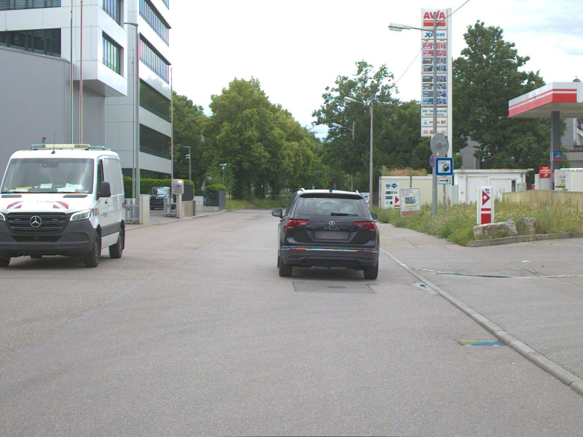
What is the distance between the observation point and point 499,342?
45.0 feet

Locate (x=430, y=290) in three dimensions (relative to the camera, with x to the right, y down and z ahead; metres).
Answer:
(2.24, 1.16, 20.17)

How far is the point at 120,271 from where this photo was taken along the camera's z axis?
74.8ft

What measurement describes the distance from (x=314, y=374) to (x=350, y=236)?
10975 mm

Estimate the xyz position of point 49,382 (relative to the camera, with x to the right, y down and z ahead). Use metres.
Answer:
(-1.94, 1.30, 10.00)

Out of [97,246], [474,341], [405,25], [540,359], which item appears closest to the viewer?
[540,359]

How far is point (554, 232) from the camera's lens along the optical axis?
35.5 metres

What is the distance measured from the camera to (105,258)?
2444 centimetres

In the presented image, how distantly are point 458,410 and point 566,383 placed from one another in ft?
5.89

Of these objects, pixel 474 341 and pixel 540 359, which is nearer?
pixel 540 359

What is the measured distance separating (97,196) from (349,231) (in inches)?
215

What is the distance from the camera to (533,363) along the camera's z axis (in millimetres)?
12034

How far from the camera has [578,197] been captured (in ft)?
147

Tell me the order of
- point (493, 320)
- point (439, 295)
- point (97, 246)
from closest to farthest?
point (493, 320) → point (439, 295) → point (97, 246)

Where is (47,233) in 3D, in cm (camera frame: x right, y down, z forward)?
(-463, 29, 2371)

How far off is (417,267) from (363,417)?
1749cm

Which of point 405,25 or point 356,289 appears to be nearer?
point 356,289

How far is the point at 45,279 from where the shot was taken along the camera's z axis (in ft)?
66.9

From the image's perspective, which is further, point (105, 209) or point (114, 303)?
point (105, 209)

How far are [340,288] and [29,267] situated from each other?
20.9 feet

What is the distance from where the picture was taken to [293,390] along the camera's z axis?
9867 millimetres

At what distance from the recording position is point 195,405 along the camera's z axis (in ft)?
29.9

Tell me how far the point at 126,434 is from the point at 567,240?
2774cm
